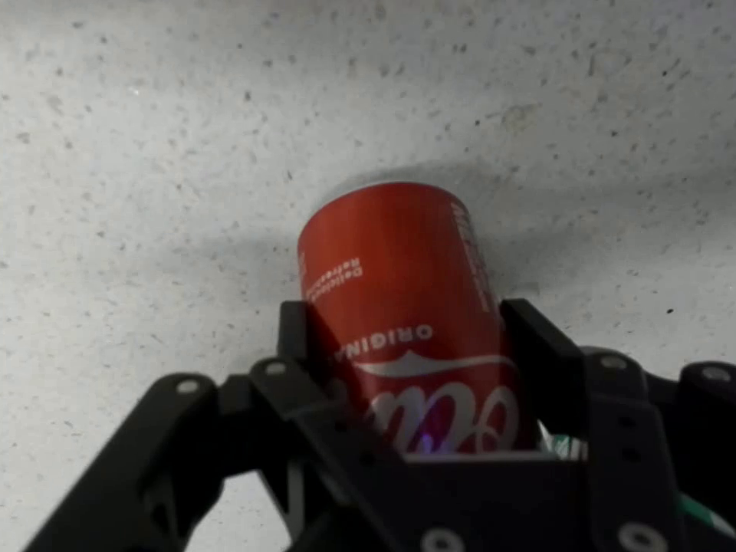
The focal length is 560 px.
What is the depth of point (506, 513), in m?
0.084
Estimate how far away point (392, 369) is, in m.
0.135
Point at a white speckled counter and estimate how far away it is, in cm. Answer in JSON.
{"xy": [37, 231], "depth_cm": 18.0}
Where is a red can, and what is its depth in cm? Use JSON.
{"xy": [393, 245], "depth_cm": 15.3}
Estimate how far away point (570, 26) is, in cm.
15.4
